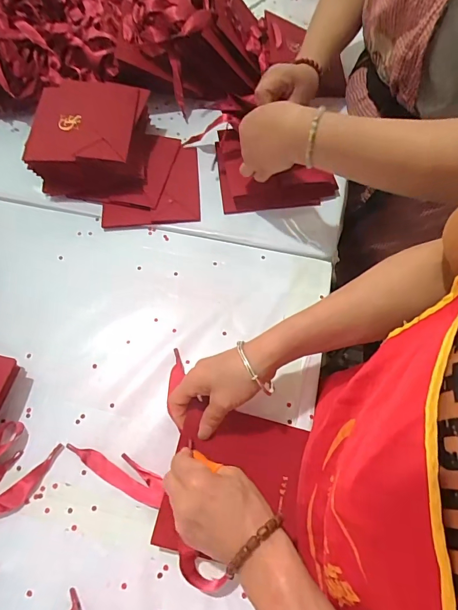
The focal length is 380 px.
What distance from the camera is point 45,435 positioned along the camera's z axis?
42.5cm

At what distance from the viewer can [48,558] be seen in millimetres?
377

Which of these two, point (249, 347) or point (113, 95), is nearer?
point (249, 347)

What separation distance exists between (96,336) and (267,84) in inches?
15.23

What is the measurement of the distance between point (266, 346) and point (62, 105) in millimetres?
457

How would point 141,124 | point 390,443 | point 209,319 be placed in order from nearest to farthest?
point 390,443, point 209,319, point 141,124

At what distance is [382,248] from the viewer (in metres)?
0.686

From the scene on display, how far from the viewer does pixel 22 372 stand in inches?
17.99

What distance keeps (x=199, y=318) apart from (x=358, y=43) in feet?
1.709

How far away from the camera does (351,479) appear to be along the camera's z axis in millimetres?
233

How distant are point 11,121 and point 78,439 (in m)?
0.524

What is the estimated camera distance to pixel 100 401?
1.451 feet

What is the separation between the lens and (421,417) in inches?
6.70

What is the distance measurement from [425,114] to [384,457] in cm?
47.8

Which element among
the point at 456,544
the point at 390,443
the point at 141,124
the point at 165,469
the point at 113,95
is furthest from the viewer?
the point at 141,124

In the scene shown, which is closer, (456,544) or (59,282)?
(456,544)

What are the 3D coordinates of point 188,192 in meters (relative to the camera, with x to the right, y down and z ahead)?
(-0.058, -0.163, 0.554)

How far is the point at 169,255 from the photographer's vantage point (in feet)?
1.733

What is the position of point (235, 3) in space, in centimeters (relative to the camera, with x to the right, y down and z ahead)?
(1.1, -47.8, 60.3)

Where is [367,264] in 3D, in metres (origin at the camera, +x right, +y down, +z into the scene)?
(0.261, -0.076, 0.718)

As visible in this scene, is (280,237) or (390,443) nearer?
(390,443)

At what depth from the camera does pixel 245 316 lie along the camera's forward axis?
19.20 inches

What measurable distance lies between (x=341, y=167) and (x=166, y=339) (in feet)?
0.912
